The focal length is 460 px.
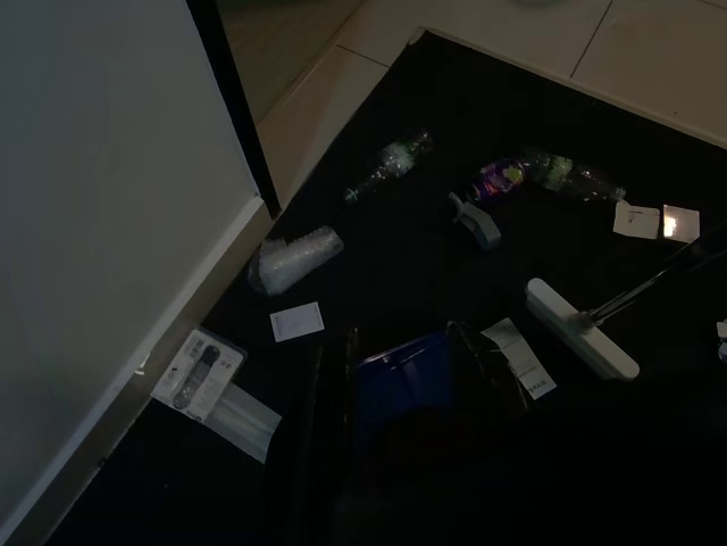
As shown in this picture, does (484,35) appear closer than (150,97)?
No

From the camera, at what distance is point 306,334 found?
76.7 cm

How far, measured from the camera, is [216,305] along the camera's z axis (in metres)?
0.787

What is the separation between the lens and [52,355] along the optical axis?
20.51 inches

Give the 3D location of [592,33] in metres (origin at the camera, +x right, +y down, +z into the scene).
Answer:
(0.515, -0.542, 1.036)

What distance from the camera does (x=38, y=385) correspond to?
20.58 inches

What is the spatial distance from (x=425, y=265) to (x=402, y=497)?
73.7cm

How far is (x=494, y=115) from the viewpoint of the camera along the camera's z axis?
941 mm

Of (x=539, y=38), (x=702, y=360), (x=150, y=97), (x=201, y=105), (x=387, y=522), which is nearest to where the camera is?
(x=387, y=522)

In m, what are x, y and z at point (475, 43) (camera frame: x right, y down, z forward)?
(0.248, -0.512, 1.026)

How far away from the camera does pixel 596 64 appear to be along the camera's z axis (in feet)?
3.280

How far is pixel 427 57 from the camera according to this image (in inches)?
39.72

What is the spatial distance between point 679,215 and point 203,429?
0.892 meters

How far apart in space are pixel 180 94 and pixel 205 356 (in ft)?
1.341

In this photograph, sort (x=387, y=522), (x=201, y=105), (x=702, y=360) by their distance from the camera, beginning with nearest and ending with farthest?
(x=387, y=522) → (x=201, y=105) → (x=702, y=360)

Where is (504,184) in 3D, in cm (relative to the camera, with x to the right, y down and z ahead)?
(24.9, -15.8, 82.1)

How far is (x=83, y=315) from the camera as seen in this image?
0.534 metres

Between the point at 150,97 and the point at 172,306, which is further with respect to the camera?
the point at 172,306

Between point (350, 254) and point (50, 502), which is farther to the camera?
point (350, 254)

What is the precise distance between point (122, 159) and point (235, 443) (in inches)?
17.43

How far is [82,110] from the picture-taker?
405 mm

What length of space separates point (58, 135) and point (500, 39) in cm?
94.3

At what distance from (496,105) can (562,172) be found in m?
0.224
